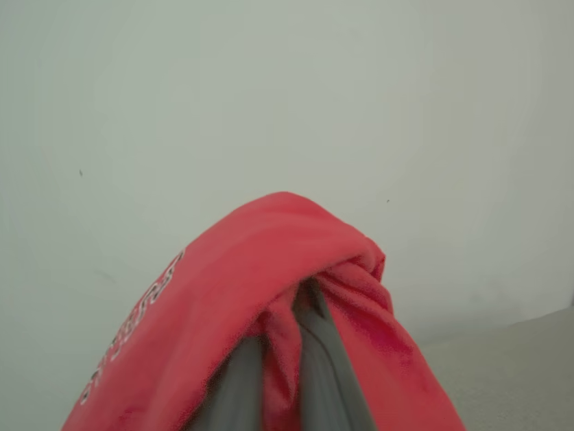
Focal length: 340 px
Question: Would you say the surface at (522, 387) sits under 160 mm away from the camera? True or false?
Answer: false

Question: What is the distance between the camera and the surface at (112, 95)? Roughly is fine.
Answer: 47 cm

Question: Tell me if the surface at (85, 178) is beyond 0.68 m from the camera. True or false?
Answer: false

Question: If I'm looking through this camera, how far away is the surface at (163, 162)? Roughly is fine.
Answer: 52 cm

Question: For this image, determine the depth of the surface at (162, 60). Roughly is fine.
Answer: 49 cm

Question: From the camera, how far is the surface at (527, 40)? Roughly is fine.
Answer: 71 cm

